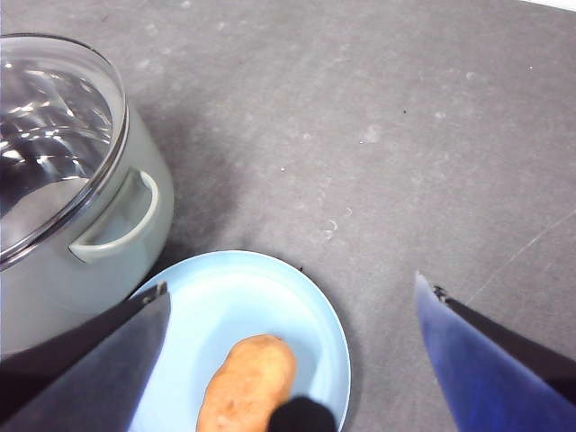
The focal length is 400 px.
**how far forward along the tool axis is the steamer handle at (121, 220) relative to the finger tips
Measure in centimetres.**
15.8 cm

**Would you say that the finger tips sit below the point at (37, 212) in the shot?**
yes

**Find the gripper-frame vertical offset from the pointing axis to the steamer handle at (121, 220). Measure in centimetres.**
down 3.8 cm

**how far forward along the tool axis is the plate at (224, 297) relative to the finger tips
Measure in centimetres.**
20.0 cm

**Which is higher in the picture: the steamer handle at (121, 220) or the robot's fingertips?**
the steamer handle at (121, 220)

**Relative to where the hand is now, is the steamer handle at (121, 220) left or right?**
left

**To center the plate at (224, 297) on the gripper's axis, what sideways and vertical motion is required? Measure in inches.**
left 2.5 in and down 5.1 in

